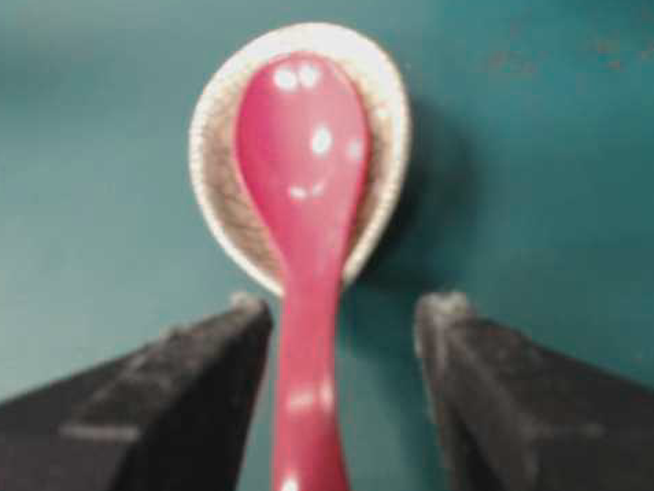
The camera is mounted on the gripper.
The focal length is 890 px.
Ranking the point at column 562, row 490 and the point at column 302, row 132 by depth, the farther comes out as the point at column 302, row 132.
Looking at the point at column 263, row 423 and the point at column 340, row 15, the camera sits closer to the point at column 263, row 423.
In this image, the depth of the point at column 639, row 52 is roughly 27 centimetres.
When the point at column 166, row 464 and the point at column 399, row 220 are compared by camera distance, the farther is the point at column 399, row 220.
